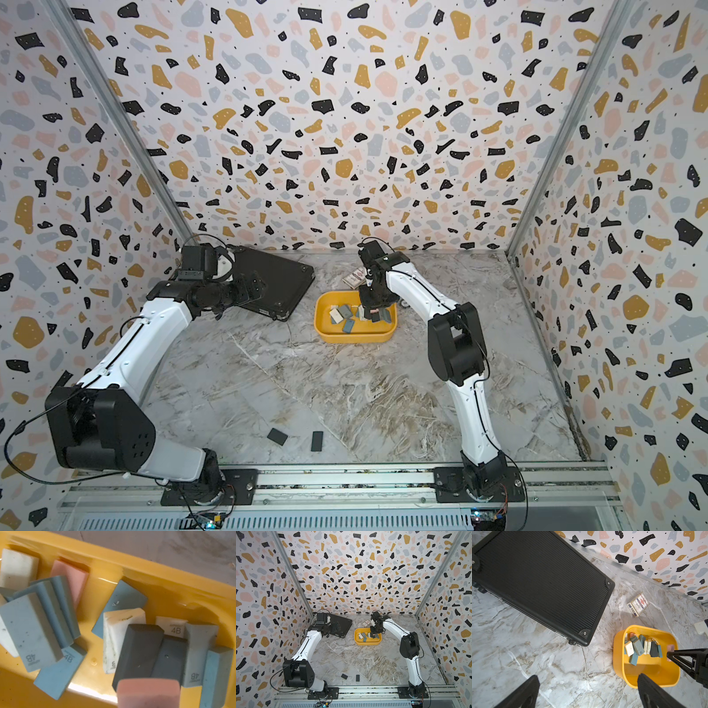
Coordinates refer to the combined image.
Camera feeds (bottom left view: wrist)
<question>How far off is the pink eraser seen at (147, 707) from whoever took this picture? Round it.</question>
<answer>8 cm</answer>
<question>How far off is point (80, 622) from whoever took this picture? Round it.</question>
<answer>17 cm</answer>
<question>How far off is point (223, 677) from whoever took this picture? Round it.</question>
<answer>14 cm</answer>
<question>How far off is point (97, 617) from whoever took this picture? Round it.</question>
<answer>17 cm</answer>
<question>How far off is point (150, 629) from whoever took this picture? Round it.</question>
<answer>13 cm</answer>
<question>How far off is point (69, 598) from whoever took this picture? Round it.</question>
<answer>15 cm</answer>
